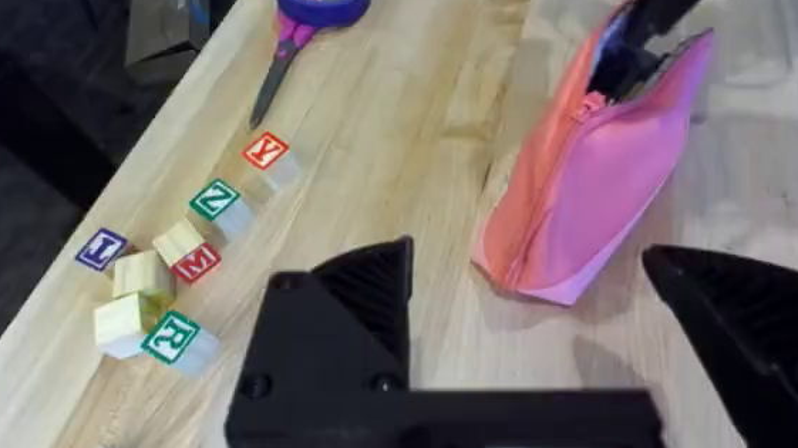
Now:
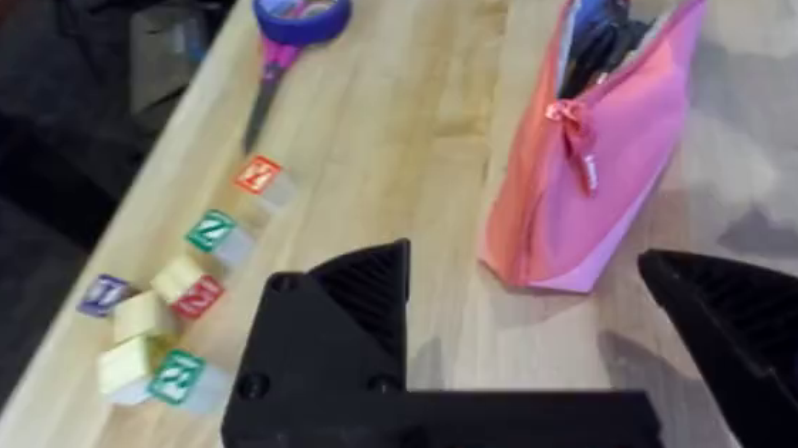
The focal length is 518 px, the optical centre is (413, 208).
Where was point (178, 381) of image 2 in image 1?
[172, 342]
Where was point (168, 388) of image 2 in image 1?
[161, 347]
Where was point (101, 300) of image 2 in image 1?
[99, 254]
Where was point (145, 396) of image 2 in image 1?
[138, 351]
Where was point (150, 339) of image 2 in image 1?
[145, 297]
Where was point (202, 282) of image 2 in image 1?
[202, 249]
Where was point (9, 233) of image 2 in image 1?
out of view
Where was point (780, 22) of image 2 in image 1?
[778, 71]
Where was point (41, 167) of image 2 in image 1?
[29, 107]
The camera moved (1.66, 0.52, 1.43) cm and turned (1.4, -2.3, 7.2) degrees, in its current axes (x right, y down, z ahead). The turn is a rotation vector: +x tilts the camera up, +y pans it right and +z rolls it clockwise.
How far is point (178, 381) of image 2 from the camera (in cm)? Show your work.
Match in image 1: (172, 342)
Lens distortion: small
Corrected for the turn = (172, 342) rotated by (-1.4, 2.3, -7.2) degrees = (214, 381)
Disparity in x = 214 − 178 = 36 px
Pixels from centre = 214 − 413 = -199 px
Depth = (focal length × move right − pixels from centre × move ahead) ÷ disparity = (518 × 1.66 − (-199) × 1.43) ÷ 36 = (859.88 − (-284.57)) ÷ 36 = 1144.45 ÷ 36 = 31.8 cm
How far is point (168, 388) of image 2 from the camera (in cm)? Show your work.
Match in image 1: (161, 347)
Lens distortion: small
Corrected for the turn = (161, 347) rotated by (-1.4, 2.3, -7.2) degrees = (204, 387)
Disparity in x = 204 − 168 = 36 px
Pixels from centre = 204 − 413 = -209 px
Depth = (focal length × move right − pixels from centre × move ahead) ÷ disparity = (518 × 1.66 − (-209) × 1.43) ÷ 36 = (859.88 − (-298.87)) ÷ 36 = 1158.75 ÷ 36 = 32.2 cm
